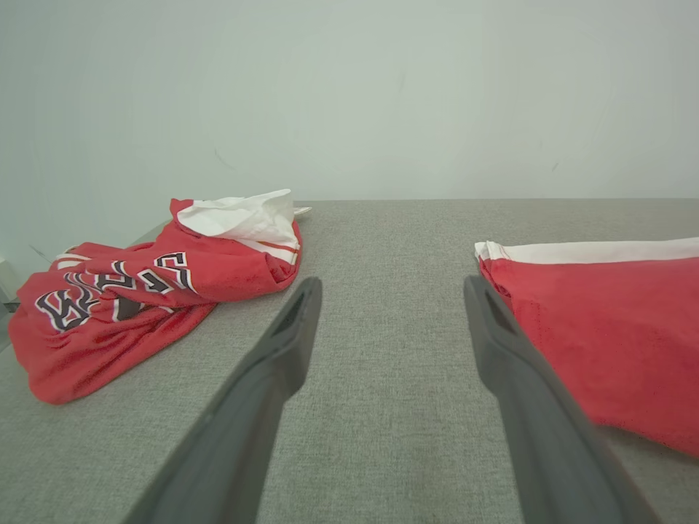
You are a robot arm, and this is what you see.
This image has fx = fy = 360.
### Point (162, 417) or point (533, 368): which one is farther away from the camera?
point (162, 417)

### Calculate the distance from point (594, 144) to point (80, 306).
roughly 71.1 centimetres

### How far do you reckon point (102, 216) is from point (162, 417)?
roughly 66.0 centimetres

